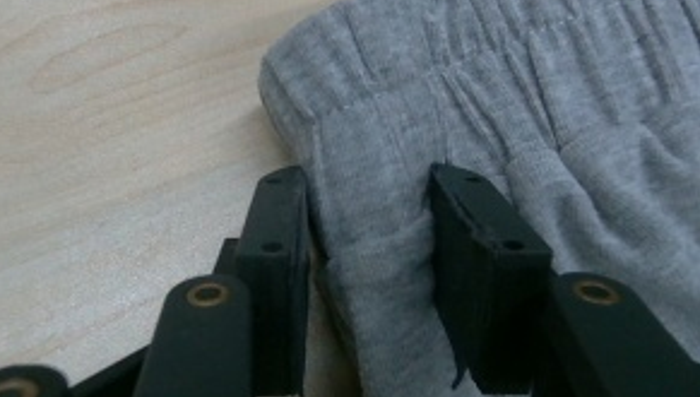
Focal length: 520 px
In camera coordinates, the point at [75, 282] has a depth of 10.3 centimeters.
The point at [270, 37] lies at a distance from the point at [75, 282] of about 7.3 centimeters.
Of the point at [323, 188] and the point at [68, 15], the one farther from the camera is the point at [68, 15].
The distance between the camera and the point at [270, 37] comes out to 13.0 centimeters.
